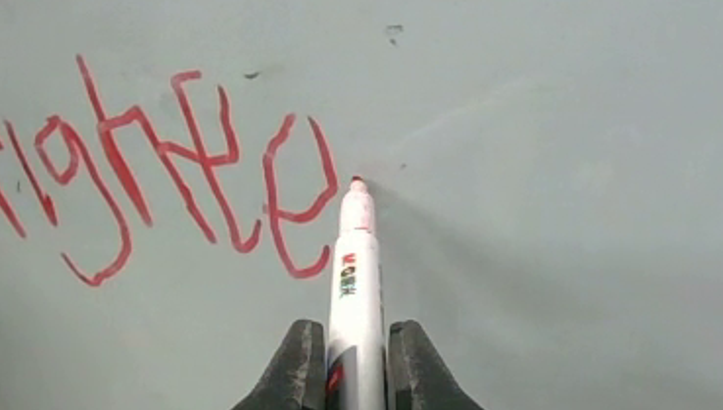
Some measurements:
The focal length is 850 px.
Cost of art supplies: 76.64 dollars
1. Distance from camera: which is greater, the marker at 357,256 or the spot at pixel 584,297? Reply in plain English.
The spot at pixel 584,297 is farther.
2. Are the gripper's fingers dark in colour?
Yes, they are dark.
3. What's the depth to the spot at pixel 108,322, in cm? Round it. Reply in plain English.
27 cm from the camera.
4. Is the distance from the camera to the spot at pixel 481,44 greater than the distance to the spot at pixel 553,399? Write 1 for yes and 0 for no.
0
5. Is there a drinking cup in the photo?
No, there is no drinking cup in view.
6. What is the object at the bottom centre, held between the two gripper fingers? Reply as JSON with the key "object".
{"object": "marker"}
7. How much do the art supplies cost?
The art supplies cost 76.64 dollars.
